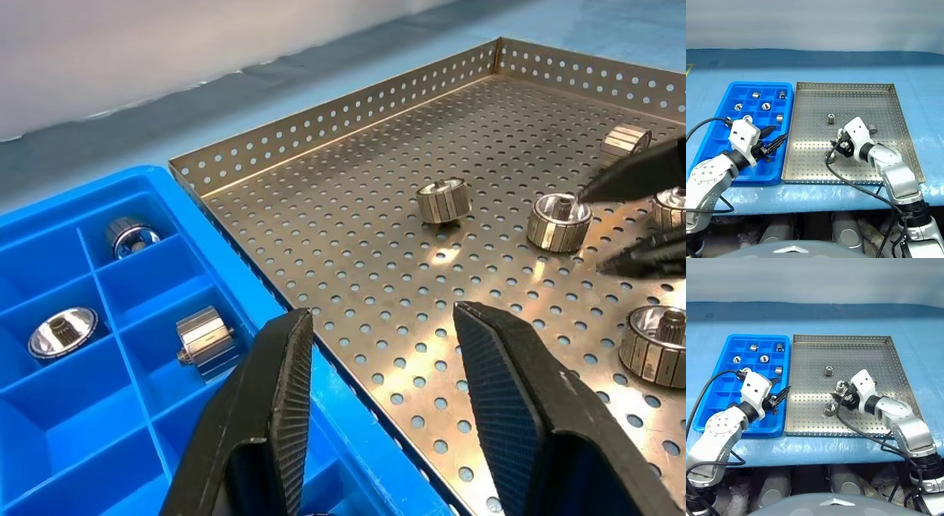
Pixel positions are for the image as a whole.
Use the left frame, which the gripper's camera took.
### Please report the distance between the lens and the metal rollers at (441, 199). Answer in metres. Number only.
0.301

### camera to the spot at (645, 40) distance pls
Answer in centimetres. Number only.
58.6

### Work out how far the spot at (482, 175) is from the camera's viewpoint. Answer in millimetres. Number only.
370

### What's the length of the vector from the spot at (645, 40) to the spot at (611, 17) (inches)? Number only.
5.1

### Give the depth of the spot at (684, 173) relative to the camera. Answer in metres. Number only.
0.227

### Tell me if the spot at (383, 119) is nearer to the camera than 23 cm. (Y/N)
N

